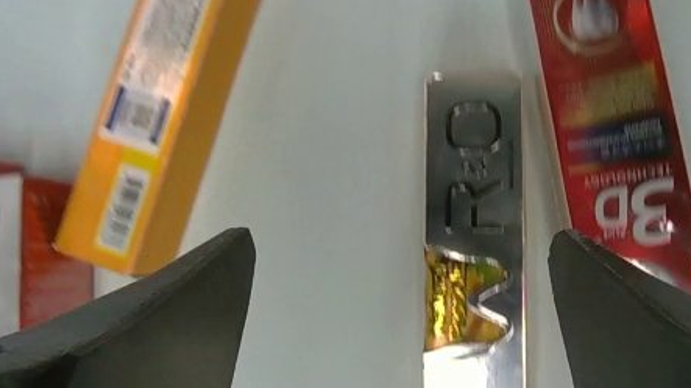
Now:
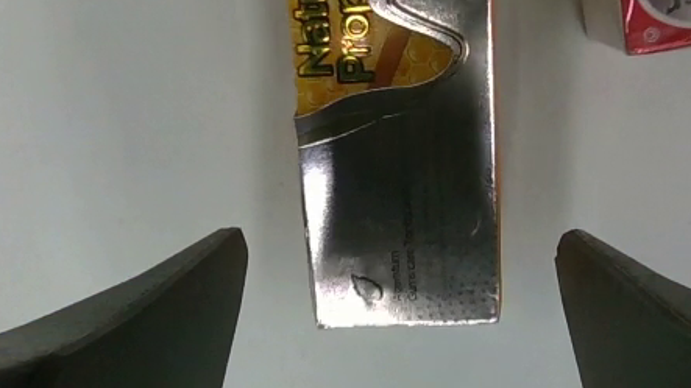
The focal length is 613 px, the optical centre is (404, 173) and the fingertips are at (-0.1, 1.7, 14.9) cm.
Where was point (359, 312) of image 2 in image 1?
out of view
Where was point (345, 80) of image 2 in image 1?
[451, 337]
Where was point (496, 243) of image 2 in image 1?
out of view
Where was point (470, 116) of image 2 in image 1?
[513, 362]
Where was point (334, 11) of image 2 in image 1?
[449, 304]
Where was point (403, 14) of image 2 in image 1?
[482, 309]
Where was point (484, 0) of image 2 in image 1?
[521, 307]
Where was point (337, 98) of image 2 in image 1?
[446, 345]
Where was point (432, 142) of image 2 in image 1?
[493, 374]
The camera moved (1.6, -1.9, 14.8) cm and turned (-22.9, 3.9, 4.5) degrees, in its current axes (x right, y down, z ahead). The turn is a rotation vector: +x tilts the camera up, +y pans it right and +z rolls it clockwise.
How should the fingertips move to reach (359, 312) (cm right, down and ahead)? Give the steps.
Same point in image 1: out of view, so can't triangulate
Depth by eye: about 15.3 cm
Right of the camera = (x - centre x) * depth / focal length = (359 - 404) * 15.3 / 613 = -1.1 cm
Down from the camera = (y - centre y) * depth / focal length = (312 - 173) * 15.3 / 613 = 3.5 cm
Offset = (right, down, depth) - fingertips = (-1.1, 3.5, 15.3) - (-0.1, 1.7, 14.9) = (-1.0, 1.8, 0.4) cm
Would the fingertips close on that exact spot? maybe
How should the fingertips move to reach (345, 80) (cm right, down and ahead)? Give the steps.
Same point in image 1: (451, 337)
Lens distortion: small
Without the rotation = (451, 337) rotated by (22.9, -3.9, -4.5) degrees = (411, 85)
Parallax in x = 411 - 345 = 66 px
Pixels from centre = 411 - 404 = 7 px
Depth = (focal length * move right - pixels from centre * move ahead) / parallax = (613 * 1.6 - 7 * 14.8) / 66 = (980.8 - 103.6) / 66 = 877.2 / 66 = 13.3 cm
Right of the camera = (x - centre x) * depth / focal length = (345 - 404) * 13.3 / 613 = -1.3 cm
Down from the camera = (y - centre y) * depth / focal length = (80 - 173) * 13.3 / 613 = -2.0 cm
Offset = (right, down, depth) - fingertips = (-1.3, -2.0, 13.3) - (-0.1, 1.7, 14.9) = (-1.2, -3.7, -1.6) cm
Would the fingertips close on that exact spot? no
